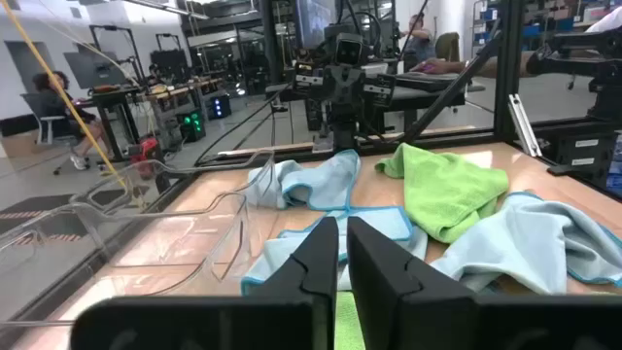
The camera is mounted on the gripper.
How far is the light blue microfiber towel at (x=538, y=241) beyond where the jaws currently end, along the gripper axis?
Answer: 19 cm.
What two moves in the plane perpendicular to the gripper's axis would put the TCP in line with the light blue microfiber towel at (x=538, y=241)?
Answer: 23 cm right, then 12 cm down.
20 cm forward along the gripper axis — would that still leave it short of the green towel at (x=454, y=190)?
Answer: Yes.
sideways offset the green towel at (x=454, y=190) vs gripper
Answer: 19 cm right.
